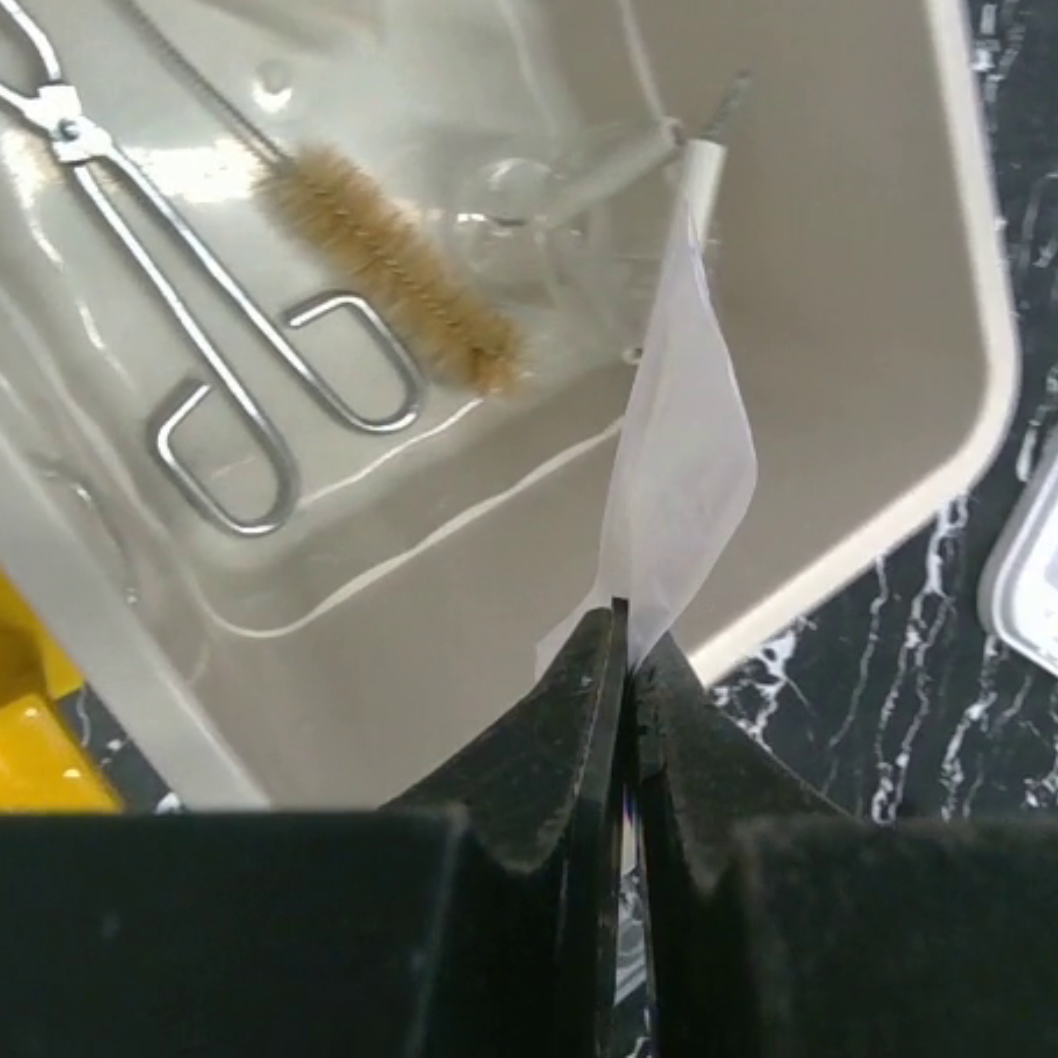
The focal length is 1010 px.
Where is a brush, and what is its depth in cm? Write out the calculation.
Pixel: (329, 198)
Edges: (270, 207), (329, 147)
Apparent size = sqrt((329 - 270)^2 + (207 - 147)^2) = 84 px
True size ≈ 2.4 cm
Depth = focal length * true size / apparent size = 1010 * 2.4 / 84 = 28.9 cm
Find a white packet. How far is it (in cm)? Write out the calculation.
Pixel: (684, 466)
Edges: (619, 444), (754, 487)
Apparent size = sqrt((754 - 619)^2 + (487 - 444)^2) = 142 px
True size ≈ 2.0 cm
Depth = focal length * true size / apparent size = 1010 * 2.0 / 142 = 14.2 cm
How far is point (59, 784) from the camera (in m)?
0.208
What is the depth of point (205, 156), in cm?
27.0
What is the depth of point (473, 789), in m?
0.082
